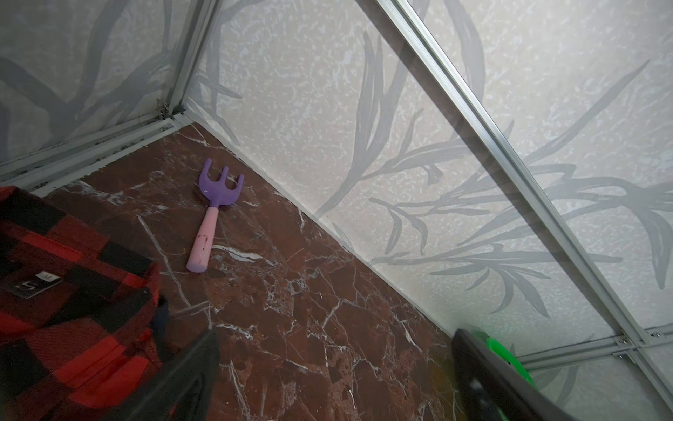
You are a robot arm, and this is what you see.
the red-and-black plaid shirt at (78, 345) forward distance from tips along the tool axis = 5.9 cm
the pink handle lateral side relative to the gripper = left
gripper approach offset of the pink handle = 21.2 cm
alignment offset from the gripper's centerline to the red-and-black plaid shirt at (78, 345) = 19.5 cm to the left, 8.0 cm down
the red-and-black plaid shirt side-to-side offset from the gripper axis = 19.5 cm to the left
